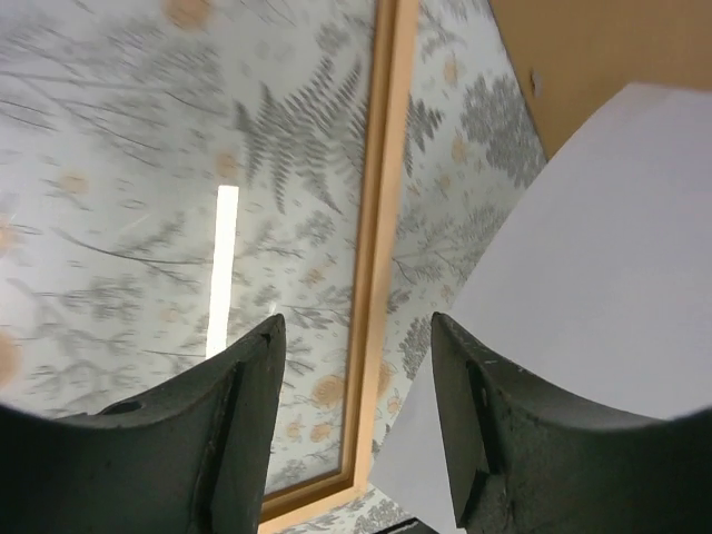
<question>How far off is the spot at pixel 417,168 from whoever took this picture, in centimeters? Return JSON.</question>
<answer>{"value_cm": 33.0}</answer>
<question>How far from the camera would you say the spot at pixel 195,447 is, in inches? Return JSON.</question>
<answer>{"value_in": 2.7}</answer>
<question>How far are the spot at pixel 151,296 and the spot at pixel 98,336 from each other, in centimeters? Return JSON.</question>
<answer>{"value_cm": 3.6}</answer>
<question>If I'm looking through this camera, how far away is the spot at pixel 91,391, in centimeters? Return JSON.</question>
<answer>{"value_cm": 25.3}</answer>
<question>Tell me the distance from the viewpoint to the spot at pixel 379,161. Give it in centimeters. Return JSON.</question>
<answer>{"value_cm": 30.0}</answer>
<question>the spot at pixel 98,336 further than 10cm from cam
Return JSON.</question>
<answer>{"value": true}</answer>
